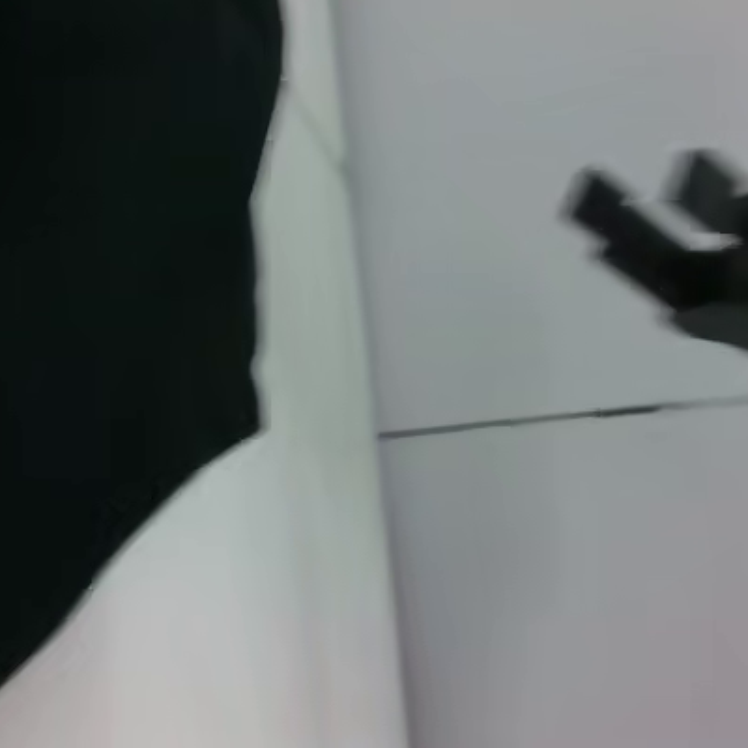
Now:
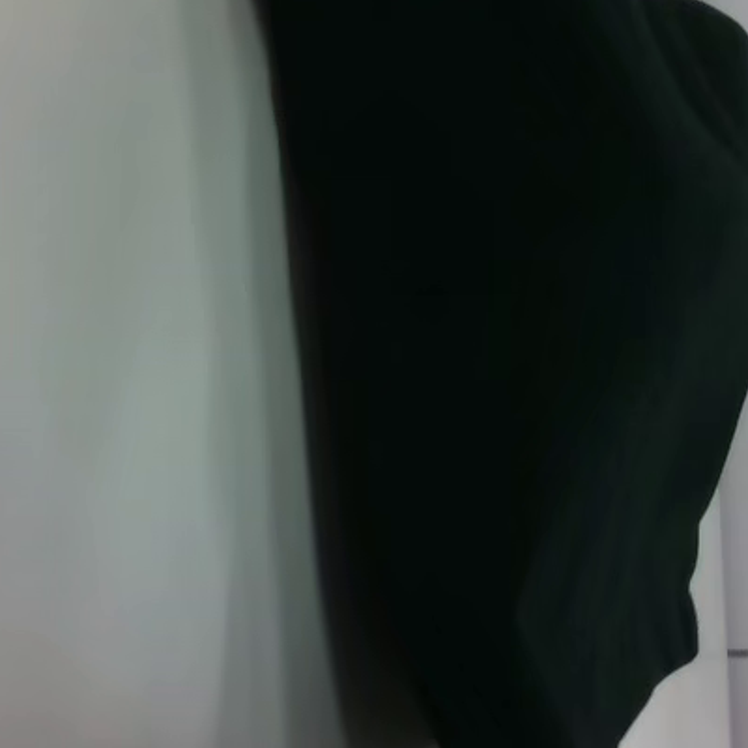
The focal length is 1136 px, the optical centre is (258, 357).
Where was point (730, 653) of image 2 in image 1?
[380, 435]
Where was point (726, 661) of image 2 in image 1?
[376, 442]
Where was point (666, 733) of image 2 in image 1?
[293, 515]
